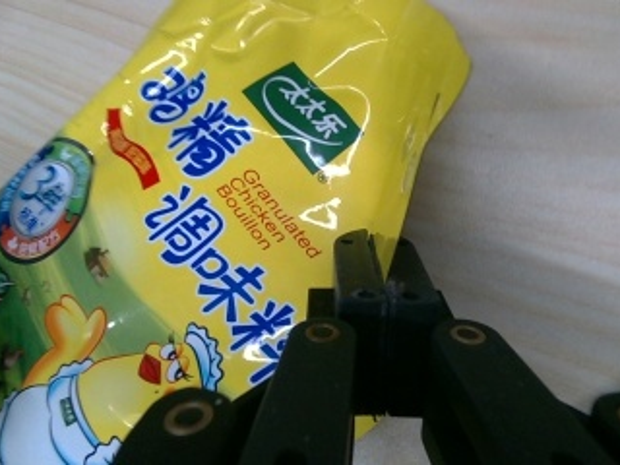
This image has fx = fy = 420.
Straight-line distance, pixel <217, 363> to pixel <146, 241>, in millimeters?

Roughly 39mm

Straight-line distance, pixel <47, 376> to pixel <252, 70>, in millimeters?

Roughly 104mm

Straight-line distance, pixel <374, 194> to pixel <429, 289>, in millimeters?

Roughly 25mm

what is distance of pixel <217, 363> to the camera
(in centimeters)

Roughly 10.9cm

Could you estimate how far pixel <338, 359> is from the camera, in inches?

Roughly 2.5in

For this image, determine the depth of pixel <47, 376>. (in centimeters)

Roughly 12.0cm

